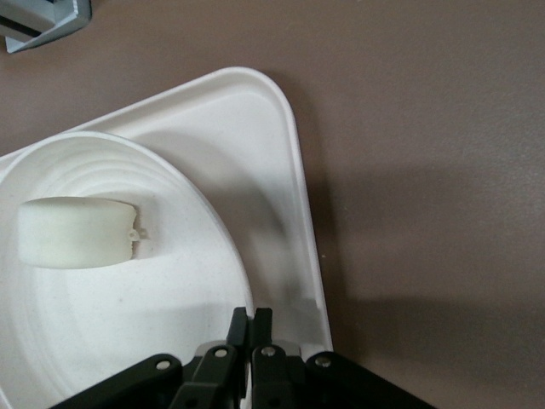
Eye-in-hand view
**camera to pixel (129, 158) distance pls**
Roughly 18.6 centimetres.

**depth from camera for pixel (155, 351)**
Around 20.1 centimetres.

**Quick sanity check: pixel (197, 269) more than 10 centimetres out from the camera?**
Yes

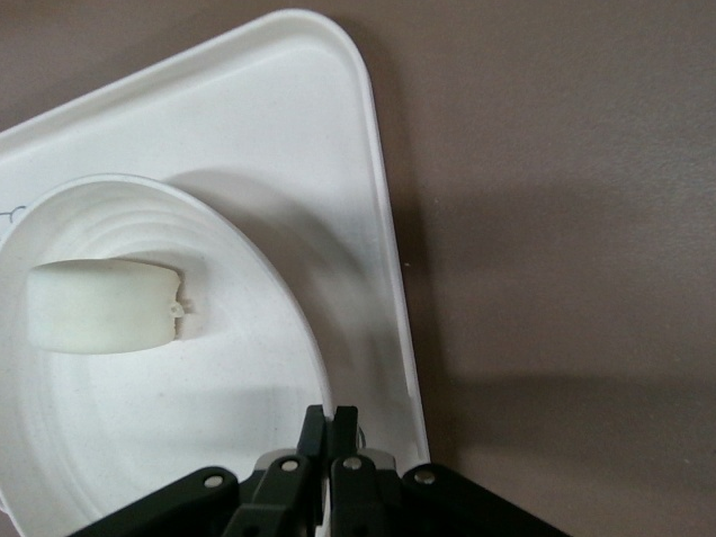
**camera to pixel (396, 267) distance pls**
Roughly 16.4 centimetres.

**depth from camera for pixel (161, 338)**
Around 19.0 centimetres.

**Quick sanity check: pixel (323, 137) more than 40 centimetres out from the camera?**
No

